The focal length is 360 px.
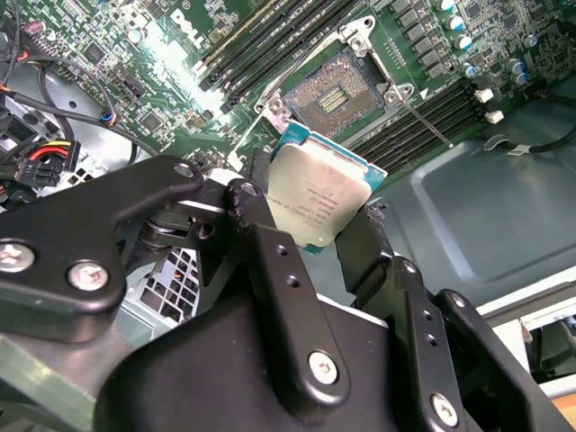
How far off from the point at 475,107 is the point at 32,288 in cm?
28.6

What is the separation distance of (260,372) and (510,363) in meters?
0.071

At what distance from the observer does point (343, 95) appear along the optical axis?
0.262 m

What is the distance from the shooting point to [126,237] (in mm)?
85

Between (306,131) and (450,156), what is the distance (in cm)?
19.8

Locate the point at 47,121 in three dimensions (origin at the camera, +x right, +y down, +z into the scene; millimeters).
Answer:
(-183, -71, 269)

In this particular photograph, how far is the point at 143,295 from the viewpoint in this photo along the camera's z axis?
29.3 cm

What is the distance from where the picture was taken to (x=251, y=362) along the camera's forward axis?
0.064 m

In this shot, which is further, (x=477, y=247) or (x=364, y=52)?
(x=364, y=52)

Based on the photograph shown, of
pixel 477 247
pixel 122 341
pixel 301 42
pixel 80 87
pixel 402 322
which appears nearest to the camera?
pixel 122 341

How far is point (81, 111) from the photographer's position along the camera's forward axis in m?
0.285

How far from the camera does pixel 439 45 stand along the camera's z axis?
241mm

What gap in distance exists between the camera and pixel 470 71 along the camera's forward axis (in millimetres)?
247

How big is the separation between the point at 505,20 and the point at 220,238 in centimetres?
24.7

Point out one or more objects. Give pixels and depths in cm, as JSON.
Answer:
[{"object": "cpu", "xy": [315, 193], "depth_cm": 14.6}, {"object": "thin lever rod", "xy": [423, 116], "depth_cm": 27.0}]

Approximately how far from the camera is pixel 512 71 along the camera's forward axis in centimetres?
24.5

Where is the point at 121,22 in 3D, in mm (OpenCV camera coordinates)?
(-111, -129, 237)

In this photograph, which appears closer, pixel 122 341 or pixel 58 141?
pixel 122 341
